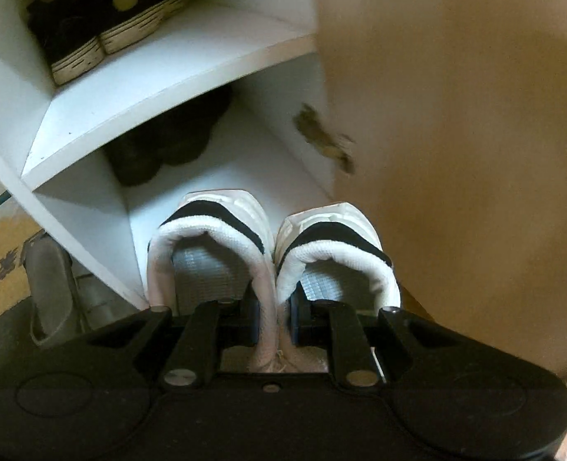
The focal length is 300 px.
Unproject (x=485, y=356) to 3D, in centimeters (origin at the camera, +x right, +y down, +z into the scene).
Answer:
(4.9, 3.1, 5.9)

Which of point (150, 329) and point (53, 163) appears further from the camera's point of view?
point (53, 163)

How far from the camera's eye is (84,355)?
54 millimetres

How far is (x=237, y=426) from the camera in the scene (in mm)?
46

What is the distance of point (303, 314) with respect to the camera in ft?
0.305

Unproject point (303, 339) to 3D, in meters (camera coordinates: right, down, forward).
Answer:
(0.006, 0.033, 0.089)

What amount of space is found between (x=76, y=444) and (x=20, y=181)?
8.31 inches

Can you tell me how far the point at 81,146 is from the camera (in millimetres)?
190

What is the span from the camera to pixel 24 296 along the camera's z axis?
1.620 feet

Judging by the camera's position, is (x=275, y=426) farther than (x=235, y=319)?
No

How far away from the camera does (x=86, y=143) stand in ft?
0.631

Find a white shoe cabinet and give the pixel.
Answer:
(171, 70)

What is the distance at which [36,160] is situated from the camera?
172 mm

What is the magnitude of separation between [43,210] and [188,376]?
21.3 cm

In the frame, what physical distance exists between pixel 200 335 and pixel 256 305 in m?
0.030

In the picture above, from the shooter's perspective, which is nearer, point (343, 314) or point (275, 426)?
point (275, 426)

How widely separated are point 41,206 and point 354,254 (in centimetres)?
22.4

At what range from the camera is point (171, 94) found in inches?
8.01
